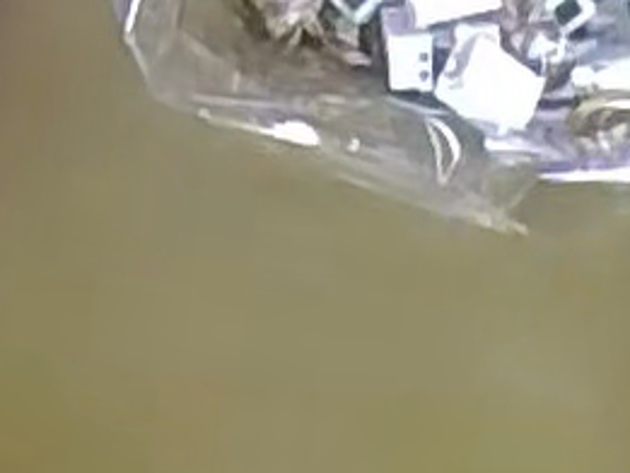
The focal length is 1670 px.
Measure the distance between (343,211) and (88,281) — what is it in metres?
0.072

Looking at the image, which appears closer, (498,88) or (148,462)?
(148,462)

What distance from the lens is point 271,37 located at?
0.506 metres

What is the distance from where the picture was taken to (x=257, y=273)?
0.442m

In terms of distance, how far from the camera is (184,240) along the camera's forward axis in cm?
45.7

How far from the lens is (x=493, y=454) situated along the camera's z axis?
0.405m

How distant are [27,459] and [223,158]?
119 millimetres

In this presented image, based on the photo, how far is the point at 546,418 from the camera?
0.415 meters

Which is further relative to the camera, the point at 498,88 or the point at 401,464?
the point at 498,88

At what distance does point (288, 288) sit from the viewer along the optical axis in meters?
0.435

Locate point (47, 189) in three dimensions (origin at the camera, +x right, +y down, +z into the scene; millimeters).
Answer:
(-77, -13, 474)

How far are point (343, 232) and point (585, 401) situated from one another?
78 mm

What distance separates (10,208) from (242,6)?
9.9 centimetres

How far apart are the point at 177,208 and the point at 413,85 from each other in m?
0.083

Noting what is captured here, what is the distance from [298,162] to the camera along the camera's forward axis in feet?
1.532

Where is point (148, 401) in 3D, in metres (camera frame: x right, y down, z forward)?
(-0.041, 0.041, 0.413)

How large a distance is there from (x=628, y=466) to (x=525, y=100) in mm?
119

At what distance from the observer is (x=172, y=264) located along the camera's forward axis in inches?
17.69

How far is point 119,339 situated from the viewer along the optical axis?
42.9cm

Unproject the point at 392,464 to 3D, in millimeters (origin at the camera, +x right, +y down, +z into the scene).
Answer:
(18, 54, 399)
